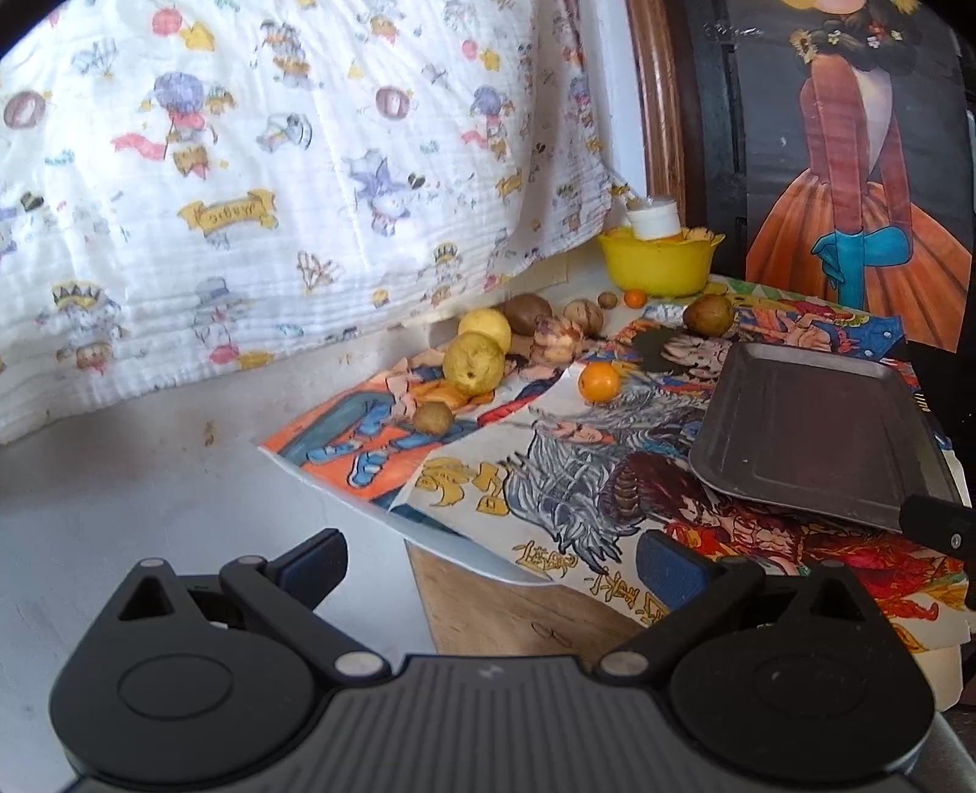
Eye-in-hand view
Query: dist the printed cloth near (232, 185) to the yellow bowl near (662, 268) (cm)? Just the number.
Result: 57.9
Query: Can I get the width of the orange near (598, 383) (cm)? Just the number.
Result: 3.6
Query: Depth reading at the orange near (598, 383) (cm)? Just the number.
Result: 36.2
